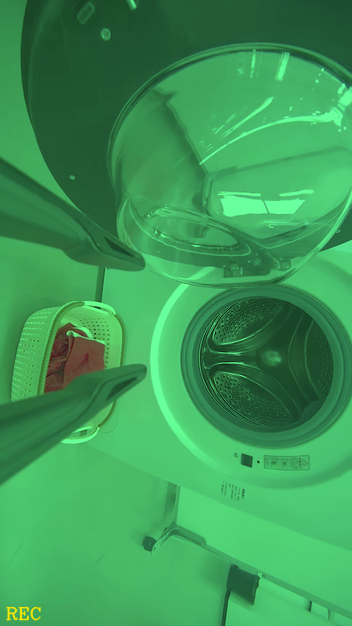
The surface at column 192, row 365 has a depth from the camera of 0.531m.
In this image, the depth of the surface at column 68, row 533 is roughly 0.669m.
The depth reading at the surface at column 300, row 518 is 0.389m.
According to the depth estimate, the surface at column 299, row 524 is 0.388m from the camera.
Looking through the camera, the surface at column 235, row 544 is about 0.953m away.
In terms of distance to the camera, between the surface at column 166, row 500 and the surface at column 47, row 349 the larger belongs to the surface at column 166, row 500.
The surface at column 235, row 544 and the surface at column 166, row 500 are 0.341m apart.
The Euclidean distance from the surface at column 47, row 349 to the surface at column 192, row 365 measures 0.295m.
